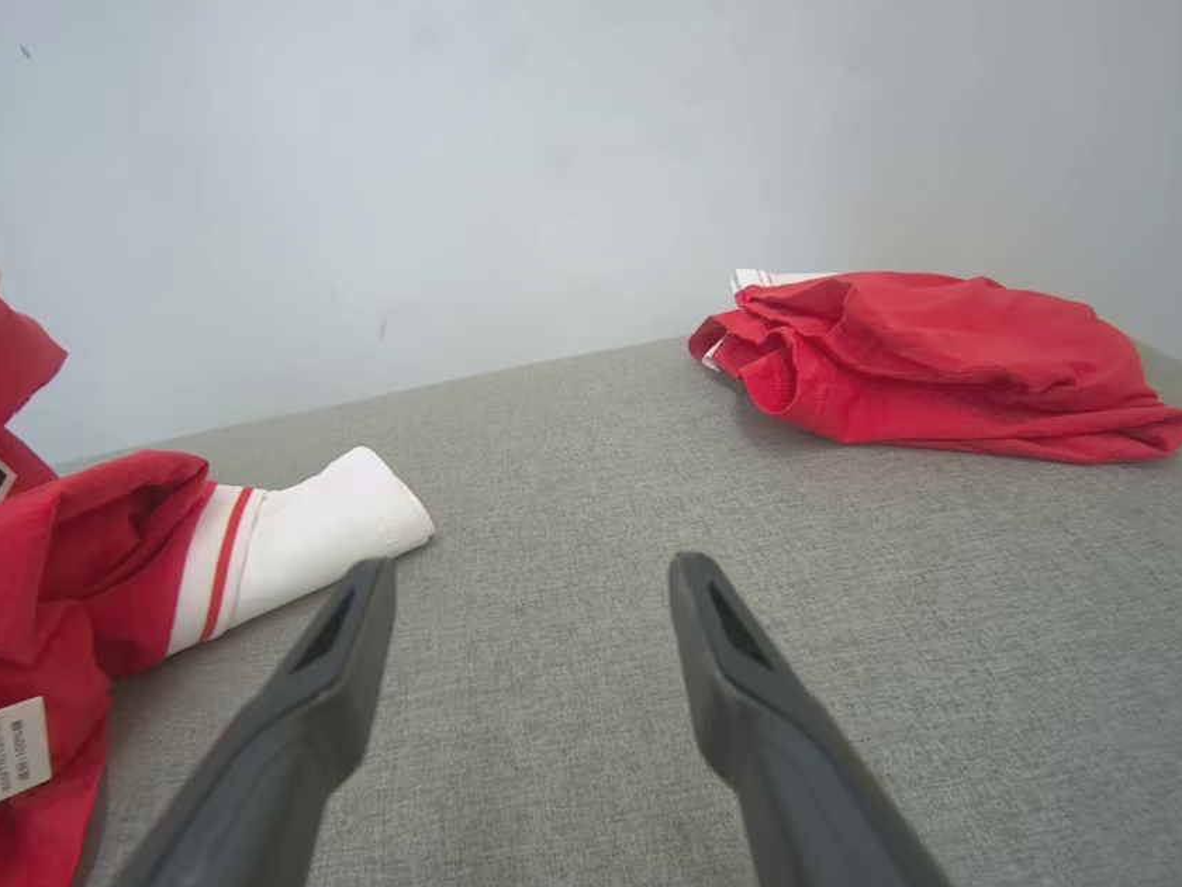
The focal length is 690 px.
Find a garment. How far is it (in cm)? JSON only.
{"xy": [909, 359], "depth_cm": 25.7}
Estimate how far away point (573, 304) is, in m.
0.568
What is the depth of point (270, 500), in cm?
25.1
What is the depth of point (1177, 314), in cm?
61.2
